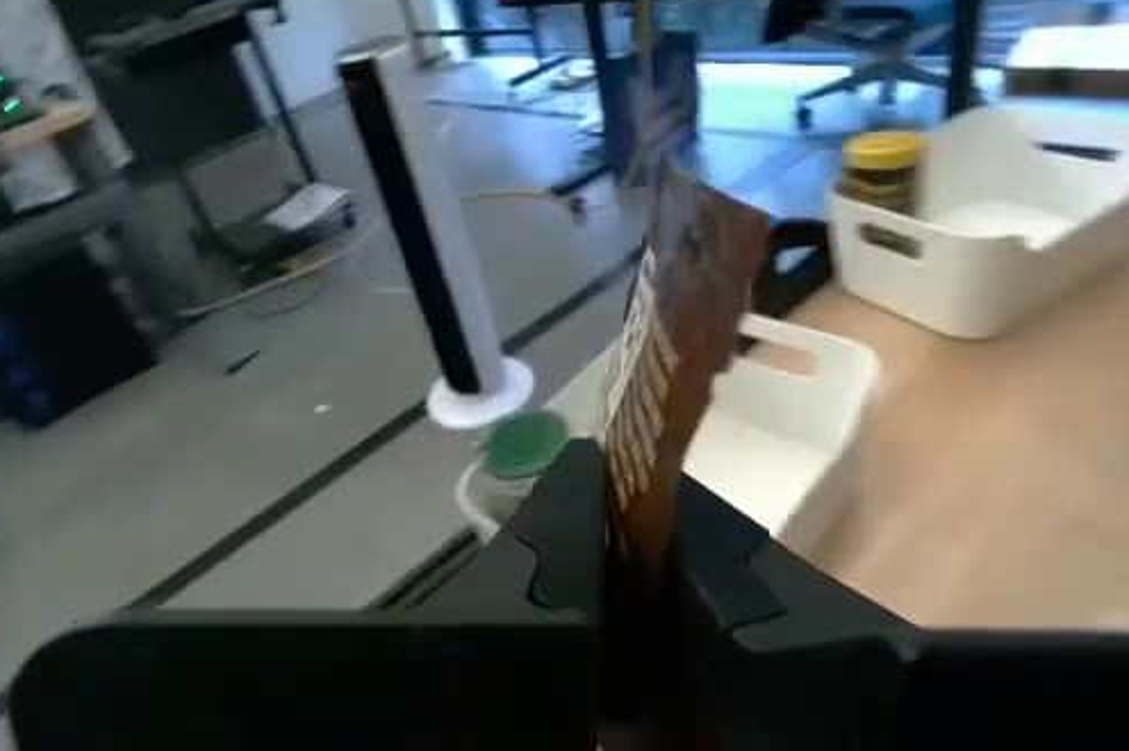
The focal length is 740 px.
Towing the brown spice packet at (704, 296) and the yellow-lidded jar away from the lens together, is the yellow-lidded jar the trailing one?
no

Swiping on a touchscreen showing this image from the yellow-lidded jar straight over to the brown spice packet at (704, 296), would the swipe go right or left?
left

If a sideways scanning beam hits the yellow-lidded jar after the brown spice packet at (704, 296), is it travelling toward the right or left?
right

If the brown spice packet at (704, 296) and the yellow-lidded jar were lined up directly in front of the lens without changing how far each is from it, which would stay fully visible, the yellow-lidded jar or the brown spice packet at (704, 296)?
the brown spice packet

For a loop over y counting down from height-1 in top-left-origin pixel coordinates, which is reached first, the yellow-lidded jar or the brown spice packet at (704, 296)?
the brown spice packet

